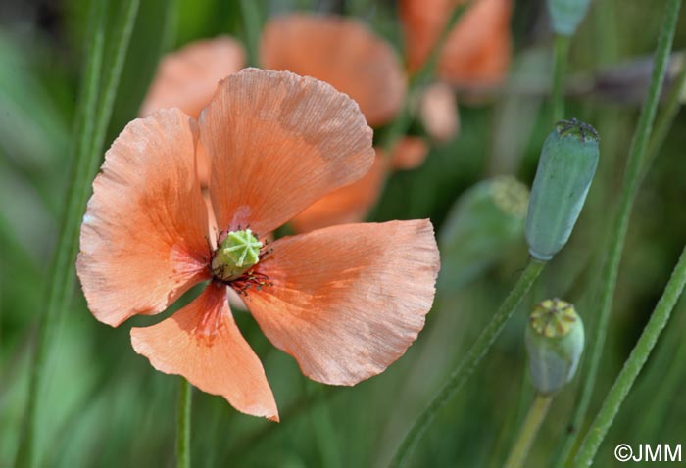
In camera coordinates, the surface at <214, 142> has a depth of 21 cm.
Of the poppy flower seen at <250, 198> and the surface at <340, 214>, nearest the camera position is the poppy flower seen at <250, 198>.
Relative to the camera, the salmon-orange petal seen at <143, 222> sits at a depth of 20 cm.
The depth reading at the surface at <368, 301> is 20 cm.
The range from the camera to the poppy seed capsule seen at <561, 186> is 20 cm.
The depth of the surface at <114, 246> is 19 cm.
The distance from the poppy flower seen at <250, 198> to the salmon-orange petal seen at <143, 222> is 2 cm.
